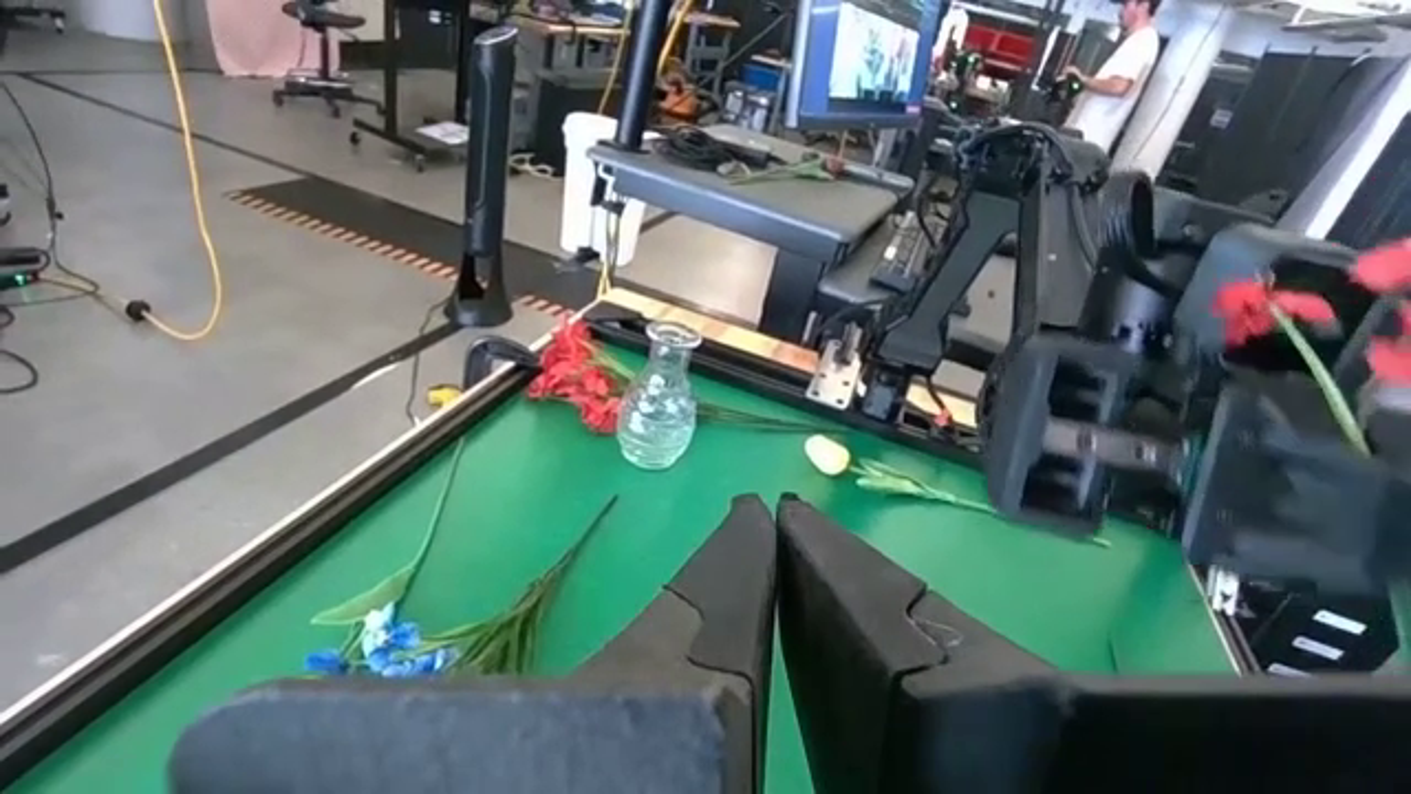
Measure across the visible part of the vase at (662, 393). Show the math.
Physical span ≈ 14.3 cm
Opposite edges: (647, 469), (676, 324)
Span in the image = √((676 - 647)² + (469 - 324)²) = 148 px
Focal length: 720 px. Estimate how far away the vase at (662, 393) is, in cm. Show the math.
Distance = focal length · physical span / span in the image = 720 · 14.3 / 148 = 69.6 cm
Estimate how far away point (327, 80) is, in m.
4.93
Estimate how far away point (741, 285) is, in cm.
346.3
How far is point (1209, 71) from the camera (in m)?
4.25
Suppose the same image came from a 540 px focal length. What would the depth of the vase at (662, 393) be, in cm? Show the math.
Distance = focal length · physical span / span in the image = 540 · 14.3 / 148 = 52.2 cm
